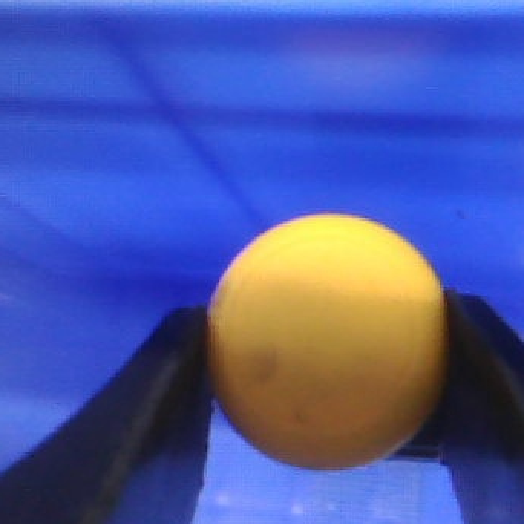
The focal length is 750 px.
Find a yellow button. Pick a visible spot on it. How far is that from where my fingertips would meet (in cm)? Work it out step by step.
Where the fingertips would meet: at (326, 357), depth ≈ 11.7 cm
Yellow button: at (327, 350), depth ≈ 9.6 cm
Forward = object depth − fingertip depth = 9.6 − 11.7 = -2.1 cm
Right of the fingertips ≈ 0.0 cm
Down from the fingertips ≈ -0.7 cm
Distance = √(forward² + right² + down²) = √((-2.1)² + 0.0² + (-0.7)²) = 2.2 cm
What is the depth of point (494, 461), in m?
0.089
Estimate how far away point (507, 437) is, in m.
0.083
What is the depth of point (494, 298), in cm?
18.1
